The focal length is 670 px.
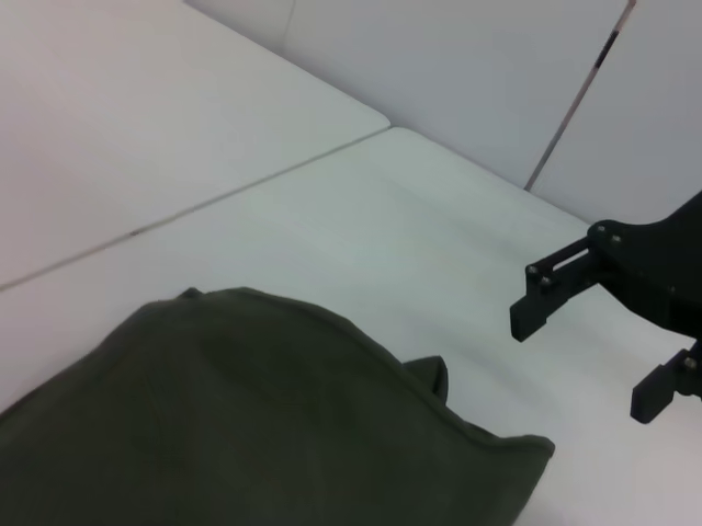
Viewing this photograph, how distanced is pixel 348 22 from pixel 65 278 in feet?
1.875

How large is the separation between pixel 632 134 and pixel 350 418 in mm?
531

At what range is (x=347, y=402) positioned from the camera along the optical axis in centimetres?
39.1

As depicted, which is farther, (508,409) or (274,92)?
(274,92)

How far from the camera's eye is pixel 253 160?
633 mm

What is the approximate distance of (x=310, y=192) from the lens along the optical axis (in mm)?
623

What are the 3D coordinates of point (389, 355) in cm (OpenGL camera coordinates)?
(3.0, -5.7, -43.3)

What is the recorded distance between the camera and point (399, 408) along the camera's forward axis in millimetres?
401

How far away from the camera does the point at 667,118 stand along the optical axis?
719 millimetres

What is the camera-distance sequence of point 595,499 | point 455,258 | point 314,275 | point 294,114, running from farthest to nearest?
point 294,114, point 455,258, point 314,275, point 595,499

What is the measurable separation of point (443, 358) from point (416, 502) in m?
0.140

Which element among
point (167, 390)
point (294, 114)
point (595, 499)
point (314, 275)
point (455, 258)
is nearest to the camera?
point (167, 390)

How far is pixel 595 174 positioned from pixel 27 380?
65.1 centimetres

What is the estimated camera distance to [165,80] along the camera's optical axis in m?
0.705

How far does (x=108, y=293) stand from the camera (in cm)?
41.5

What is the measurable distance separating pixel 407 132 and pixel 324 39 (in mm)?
167

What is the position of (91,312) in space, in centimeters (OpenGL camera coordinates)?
(-14.8, -2.7, -39.7)

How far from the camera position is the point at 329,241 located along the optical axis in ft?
1.835

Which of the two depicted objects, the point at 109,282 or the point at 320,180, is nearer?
the point at 109,282

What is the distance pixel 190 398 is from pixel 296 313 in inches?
4.00

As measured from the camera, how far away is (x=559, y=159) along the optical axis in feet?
2.603

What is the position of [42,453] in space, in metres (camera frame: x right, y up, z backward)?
(-0.137, -0.085, -0.307)

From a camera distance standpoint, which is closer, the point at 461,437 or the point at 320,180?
the point at 461,437
